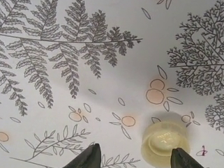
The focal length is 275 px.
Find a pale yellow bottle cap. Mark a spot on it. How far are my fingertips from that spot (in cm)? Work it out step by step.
Where the fingertips would meet: at (134, 151), depth ≈ 14.9 cm
Pale yellow bottle cap: at (164, 143), depth ≈ 17.6 cm
Ahead = object depth − fingertip depth = 17.6 − 14.9 = 2.7 cm
Right of the fingertips ≈ 1.9 cm
Down from the fingertips ≈ -0.2 cm
Distance = √(ahead² + right² + down²) = √(2.7² + 1.9² + (-0.2)²) = 3.3 cm
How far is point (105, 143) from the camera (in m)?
0.184
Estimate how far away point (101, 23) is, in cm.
14.3
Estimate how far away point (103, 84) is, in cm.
16.1
